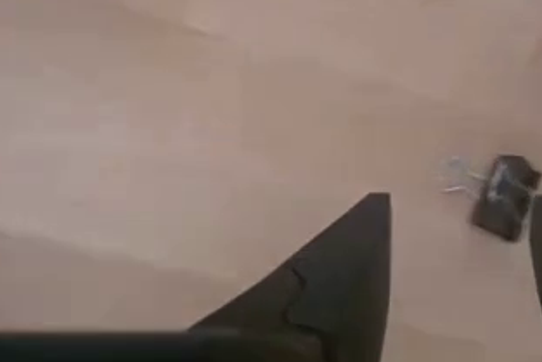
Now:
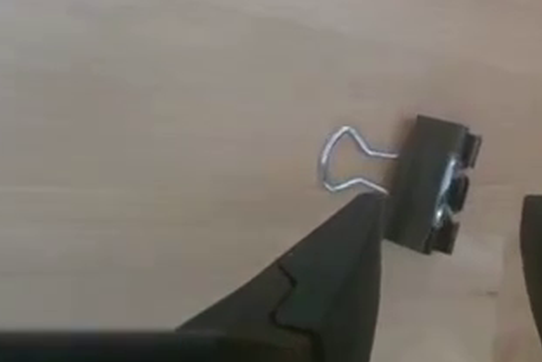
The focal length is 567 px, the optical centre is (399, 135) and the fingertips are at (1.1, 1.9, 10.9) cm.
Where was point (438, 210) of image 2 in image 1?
[508, 210]
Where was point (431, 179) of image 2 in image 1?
[508, 193]
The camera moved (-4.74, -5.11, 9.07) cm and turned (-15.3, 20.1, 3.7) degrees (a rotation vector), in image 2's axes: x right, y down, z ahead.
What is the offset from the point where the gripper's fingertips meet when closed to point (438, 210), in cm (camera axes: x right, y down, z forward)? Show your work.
Match in image 1: (508, 210)
Lens distortion: small
Without the rotation = (508, 210) rotated by (15.3, -20.1, -3.7) degrees = (306, 56)
Shift in y = 56 - 210 = -154 px
Pixels from centre = 56 - 135 = -79 px
Depth = (focal length · move down - pixels from centre · move ahead) / shift = (567 · (-5.11) - (-79) · 9.07) / (-154) = (-2897.37 - (-716.53)) / (-154) = -2180.84 / (-154) = 14.2 cm
Right of the camera = (x - centre x) · depth / focal length = (438 - 399) · 14.2 / 567 = 1.0 cm
Down from the camera = (y - centre y) · depth / focal length = (210 - 135) · 14.2 / 567 = 1.9 cm
Offset = (right, down, depth) - fingertips = (1.0, 1.9, 14.2) - (1.1, 1.9, 10.9) = (-0.1, 0.0, 3.3) cm
Would closing now pinch that exact spot? no
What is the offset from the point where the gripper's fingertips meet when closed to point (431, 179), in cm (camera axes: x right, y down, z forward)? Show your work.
Match in image 1: (508, 193)
Lens distortion: small
Without the rotation = (508, 193) rotated by (15.3, -20.1, -3.7) degrees = (305, 38)
Shift in y = 38 - 179 = -141 px
Pixels from centre = 38 - 135 = -97 px
Depth = (focal length · move down - pixels from centre · move ahead) / shift = (567 · (-5.11) - (-97) · 9.07) / (-141) = (-2897.37 - (-879.79)) / (-141) = -2017.58 / (-141) = 14.3 cm
Right of the camera = (x - centre x) · depth / focal length = (431 - 399) · 14.3 / 567 = 0.8 cm
Down from the camera = (y - centre y) · depth / focal length = (179 - 135) · 14.3 / 567 = 1.1 cm
Offset = (right, down, depth) - fingertips = (0.8, 1.1, 14.3) - (1.1, 1.9, 10.9) = (-0.3, -0.8, 3.4) cm
Would closing now pinch that exact spot? no
